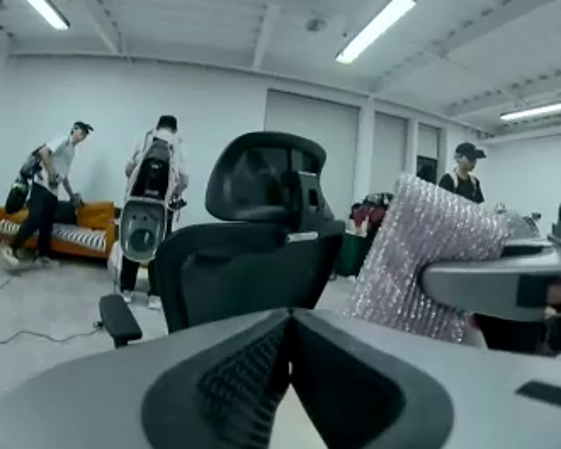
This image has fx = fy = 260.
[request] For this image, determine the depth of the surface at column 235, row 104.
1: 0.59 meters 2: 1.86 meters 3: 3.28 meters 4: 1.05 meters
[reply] 3: 3.28 meters
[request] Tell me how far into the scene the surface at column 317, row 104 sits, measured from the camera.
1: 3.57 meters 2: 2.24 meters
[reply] 1: 3.57 meters
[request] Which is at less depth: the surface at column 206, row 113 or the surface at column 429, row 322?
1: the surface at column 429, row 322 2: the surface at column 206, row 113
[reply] 1: the surface at column 429, row 322
